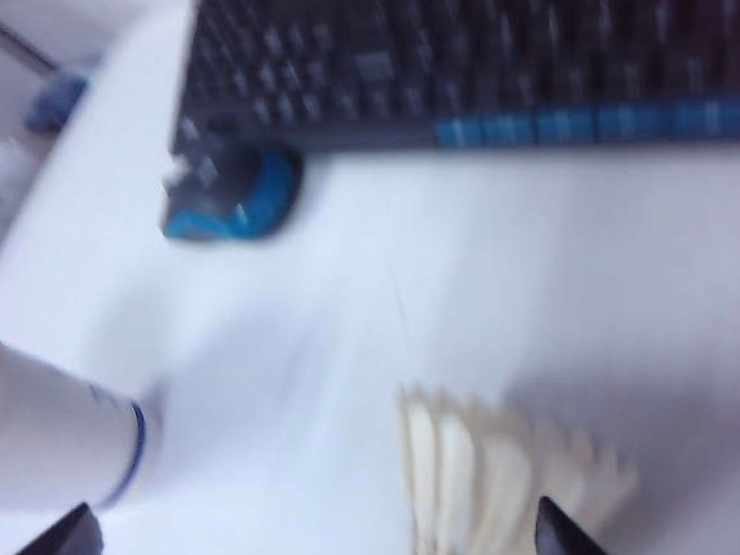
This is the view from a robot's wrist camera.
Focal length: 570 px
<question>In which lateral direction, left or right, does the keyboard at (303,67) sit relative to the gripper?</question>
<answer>Left.</answer>
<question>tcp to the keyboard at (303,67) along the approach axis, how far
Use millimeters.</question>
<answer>Around 263 millimeters.</answer>
